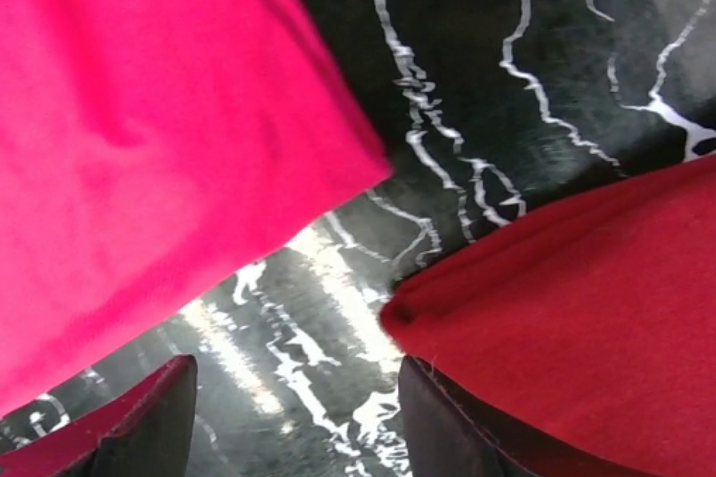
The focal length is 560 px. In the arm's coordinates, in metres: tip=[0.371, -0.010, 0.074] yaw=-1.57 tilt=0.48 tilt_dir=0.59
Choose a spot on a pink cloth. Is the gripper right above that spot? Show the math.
Pink cloth: pixel (85, 133)
Where the gripper would land: (346, 273)
Error right in the image ≈ -0.097 m
Error up in the image ≈ 0.048 m
Image right, in the arm's axes = (cos(yaw), sin(yaw)) = (cos(-1.57), sin(-1.57)) = (0.001, -1.000)
Image up, in the arm's axes = (-sin(yaw), cos(yaw)) = (1.000, 0.001)
Move = error right · image right + error up · image up = -0.097 · (0.001, -1.000) + 0.048 · (1.000, 0.001) = (0.048, 0.097) m
Goal = tip + move = (0.371, -0.010) + (0.048, 0.097) = (0.419, 0.087) m
Distance to move = √(0.048² + 0.097²) = 0.108 m
Lined up (within 0.02 m)? 0.108 ≥ 0.02, so no
